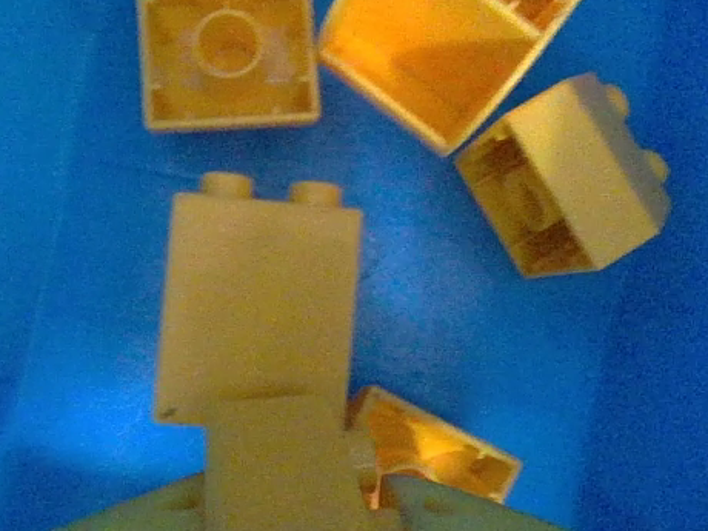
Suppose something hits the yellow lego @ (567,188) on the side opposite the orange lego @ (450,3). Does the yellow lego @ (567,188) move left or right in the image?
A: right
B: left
B
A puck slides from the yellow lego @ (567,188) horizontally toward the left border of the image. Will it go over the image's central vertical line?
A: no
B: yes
B
